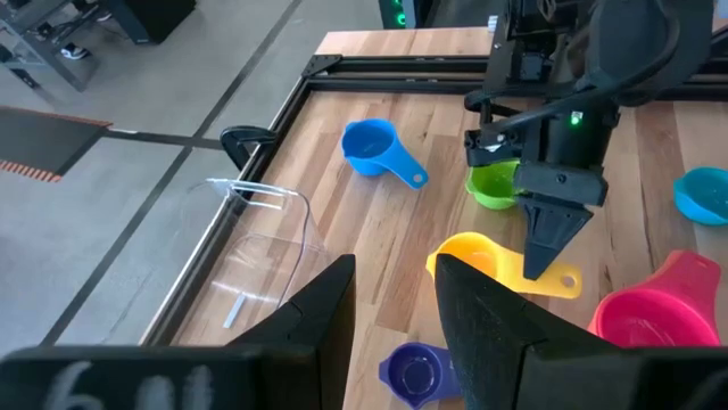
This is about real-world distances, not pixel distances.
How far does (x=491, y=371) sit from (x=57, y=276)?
7.720 feet

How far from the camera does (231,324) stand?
0.44m

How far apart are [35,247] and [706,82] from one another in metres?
2.71

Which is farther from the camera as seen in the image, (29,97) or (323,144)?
(29,97)

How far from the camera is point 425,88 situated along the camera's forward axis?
1.962 feet

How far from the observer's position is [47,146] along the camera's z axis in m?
2.58

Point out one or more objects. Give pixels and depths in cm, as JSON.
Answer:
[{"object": "green cup", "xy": [495, 186], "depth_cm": 44.8}]

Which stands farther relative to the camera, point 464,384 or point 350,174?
point 350,174

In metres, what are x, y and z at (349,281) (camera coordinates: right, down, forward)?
(-0.004, 0.017, 0.086)

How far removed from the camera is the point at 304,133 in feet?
2.00

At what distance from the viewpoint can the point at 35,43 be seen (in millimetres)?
2748

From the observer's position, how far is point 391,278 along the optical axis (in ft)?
1.41

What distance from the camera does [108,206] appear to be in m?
2.04

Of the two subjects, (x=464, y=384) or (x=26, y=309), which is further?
(x=26, y=309)

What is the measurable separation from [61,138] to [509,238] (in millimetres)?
3233

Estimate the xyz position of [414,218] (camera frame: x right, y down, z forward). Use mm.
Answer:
(61, 12, 468)

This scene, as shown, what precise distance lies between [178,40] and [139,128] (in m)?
1.14

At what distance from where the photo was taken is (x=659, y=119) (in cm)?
47.2
